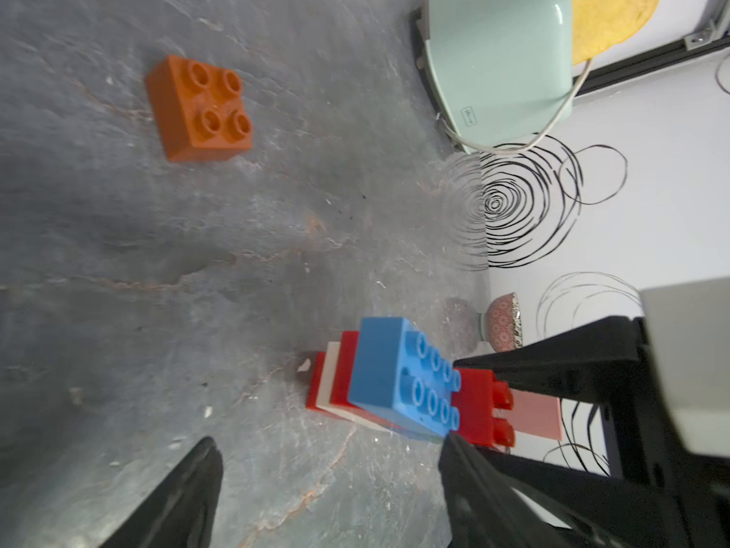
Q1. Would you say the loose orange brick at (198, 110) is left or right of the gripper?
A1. left

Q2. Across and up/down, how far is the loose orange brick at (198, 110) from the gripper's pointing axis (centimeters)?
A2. left: 5.0cm, up: 8.1cm

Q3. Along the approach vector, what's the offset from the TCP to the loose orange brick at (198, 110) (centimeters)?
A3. 7.5cm

